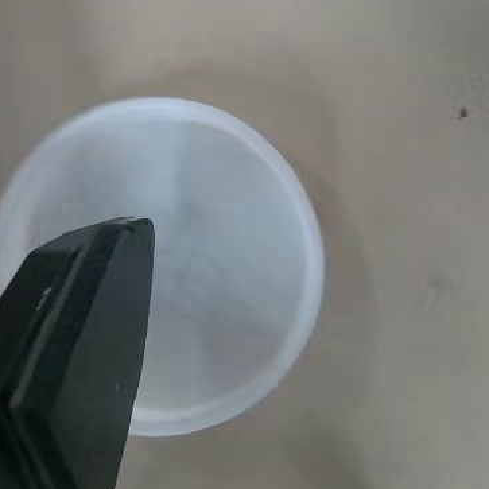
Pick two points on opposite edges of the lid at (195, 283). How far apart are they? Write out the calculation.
Physical size ~ 6.9 cm
Edge pixels: (38, 146), (290, 367)
Size in pixels = sqrt((290 - 38)**2 + (367 - 146)**2) = 335 px
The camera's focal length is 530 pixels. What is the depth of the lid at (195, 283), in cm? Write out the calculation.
Depth = focal length * physical size / size in pixels = 530 * 6.9 / 335 = 10.9 cm
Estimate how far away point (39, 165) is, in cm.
10.9
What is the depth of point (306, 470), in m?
0.107
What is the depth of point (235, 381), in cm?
10.7
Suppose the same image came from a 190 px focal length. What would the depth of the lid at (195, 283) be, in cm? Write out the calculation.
Depth = focal length * physical size / size in pixels = 190 * 6.9 / 335 = 3.9 cm
